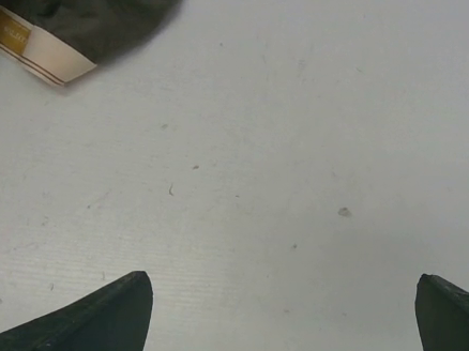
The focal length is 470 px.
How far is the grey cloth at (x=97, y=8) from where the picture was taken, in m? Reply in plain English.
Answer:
The distance from the camera to the grey cloth is 0.371m.
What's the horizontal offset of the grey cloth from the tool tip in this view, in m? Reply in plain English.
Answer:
Measured sideways from the fingers, the position of the grey cloth is 0.153m to the left.
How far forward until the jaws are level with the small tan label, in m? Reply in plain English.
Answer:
Moving straight along its axis, the tool tip reaches the level of the small tan label after 0.300m.
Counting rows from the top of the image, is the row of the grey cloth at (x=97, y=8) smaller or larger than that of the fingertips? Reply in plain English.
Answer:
The row number is smaller for the grey cloth at (x=97, y=8).
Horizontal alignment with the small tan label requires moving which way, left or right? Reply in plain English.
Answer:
In the photo, the small tan label is found to the left of the gripper.
